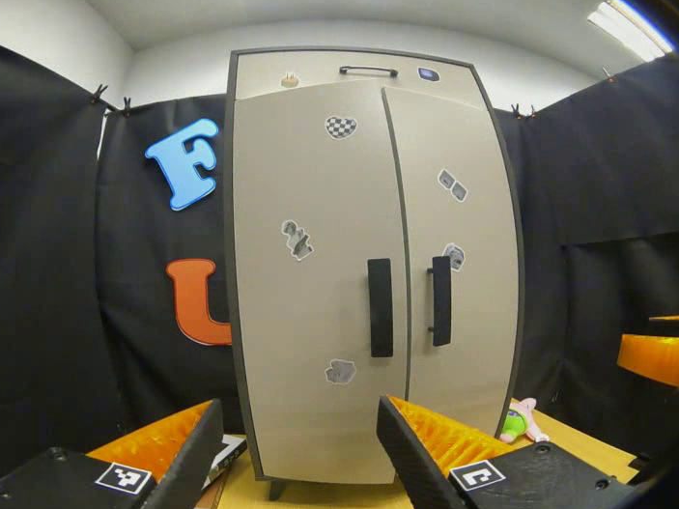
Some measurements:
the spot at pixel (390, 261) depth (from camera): 39.4 centimetres
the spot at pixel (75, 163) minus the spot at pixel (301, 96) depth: 28.0 centimetres
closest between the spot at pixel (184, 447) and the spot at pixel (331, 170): the spot at pixel (184, 447)
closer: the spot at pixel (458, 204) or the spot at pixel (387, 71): the spot at pixel (458, 204)
